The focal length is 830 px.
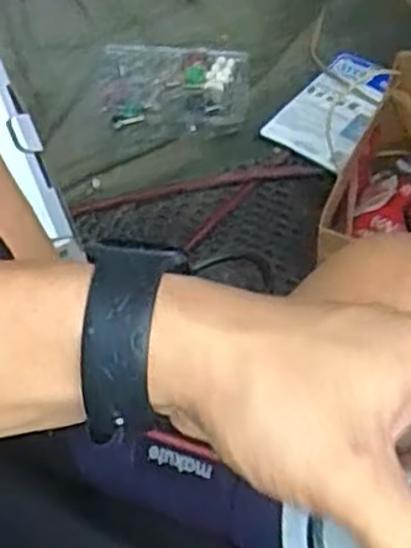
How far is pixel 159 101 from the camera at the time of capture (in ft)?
3.562

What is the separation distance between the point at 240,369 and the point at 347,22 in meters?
1.014

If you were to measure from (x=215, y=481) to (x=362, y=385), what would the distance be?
8.7 cm

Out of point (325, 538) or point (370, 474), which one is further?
point (325, 538)

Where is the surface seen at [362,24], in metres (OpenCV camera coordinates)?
(0.229, -0.366, 1.181)

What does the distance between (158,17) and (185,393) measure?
3.239 feet

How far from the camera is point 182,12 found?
1176 mm

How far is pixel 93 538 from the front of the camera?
0.343 meters

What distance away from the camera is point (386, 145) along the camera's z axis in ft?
3.041

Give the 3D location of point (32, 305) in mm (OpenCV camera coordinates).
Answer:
(-56, 10, 270)

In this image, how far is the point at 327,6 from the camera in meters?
1.162

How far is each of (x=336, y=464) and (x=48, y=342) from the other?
0.320 feet

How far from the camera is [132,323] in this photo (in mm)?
268

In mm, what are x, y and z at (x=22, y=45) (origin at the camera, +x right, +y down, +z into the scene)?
(-261, -327, 1164)

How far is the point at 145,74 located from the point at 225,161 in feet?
0.558

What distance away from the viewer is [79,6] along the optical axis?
3.898 ft

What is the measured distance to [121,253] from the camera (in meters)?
0.286

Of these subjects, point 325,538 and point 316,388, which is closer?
point 316,388

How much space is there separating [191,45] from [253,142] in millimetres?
188

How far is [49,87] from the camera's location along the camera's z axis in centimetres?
113.3
